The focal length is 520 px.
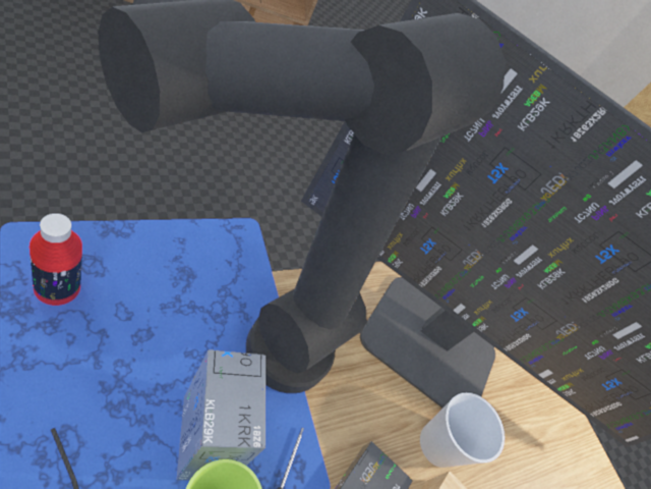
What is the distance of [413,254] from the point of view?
75.3cm

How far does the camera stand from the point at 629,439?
30.00 inches

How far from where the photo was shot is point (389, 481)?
679mm

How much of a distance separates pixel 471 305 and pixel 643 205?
274 millimetres

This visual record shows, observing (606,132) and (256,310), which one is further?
(256,310)

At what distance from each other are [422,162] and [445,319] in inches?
16.47

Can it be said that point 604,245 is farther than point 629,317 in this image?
No

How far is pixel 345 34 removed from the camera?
1.344ft

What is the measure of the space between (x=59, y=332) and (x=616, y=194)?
671 millimetres

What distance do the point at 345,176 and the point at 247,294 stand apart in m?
0.354

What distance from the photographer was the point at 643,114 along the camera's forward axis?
2.088 m

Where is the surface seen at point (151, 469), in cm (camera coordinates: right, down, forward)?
(-20.2, 26.0, 60.8)

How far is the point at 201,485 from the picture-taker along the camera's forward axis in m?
0.577

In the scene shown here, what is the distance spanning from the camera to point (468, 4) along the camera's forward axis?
0.519m

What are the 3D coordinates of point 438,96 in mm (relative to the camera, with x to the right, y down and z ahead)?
(81, -106, 374)

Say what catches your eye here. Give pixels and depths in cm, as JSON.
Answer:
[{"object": "bottle", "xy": [56, 261], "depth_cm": 59.5}, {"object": "cup", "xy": [467, 431], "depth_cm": 76.1}, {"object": "monitor", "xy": [570, 257], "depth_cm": 63.1}, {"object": "box", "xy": [223, 412], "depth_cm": 52.2}]

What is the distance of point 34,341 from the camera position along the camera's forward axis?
63.7 cm

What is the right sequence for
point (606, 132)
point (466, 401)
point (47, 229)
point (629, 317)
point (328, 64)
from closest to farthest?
point (328, 64) → point (606, 132) → point (47, 229) → point (629, 317) → point (466, 401)
